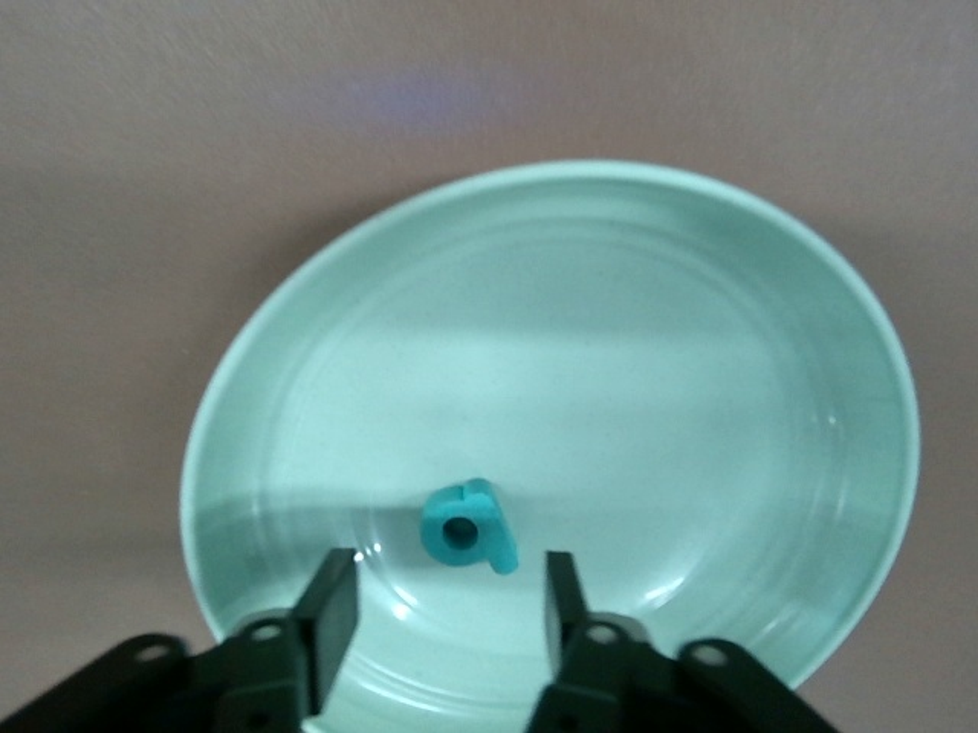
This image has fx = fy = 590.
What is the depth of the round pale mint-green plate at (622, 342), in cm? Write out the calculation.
Actual size ≈ 18.5 cm
Edge pixels: (182, 506), (912, 383)
Size in the image = √((912 − 182)² + (506 − 383)²) = 740 px
Depth = focal length × actual size / size in the image = 590 × 18.5 / 740 = 14.8 cm
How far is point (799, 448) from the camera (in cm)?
17.7
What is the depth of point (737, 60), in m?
0.145
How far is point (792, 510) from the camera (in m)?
0.185
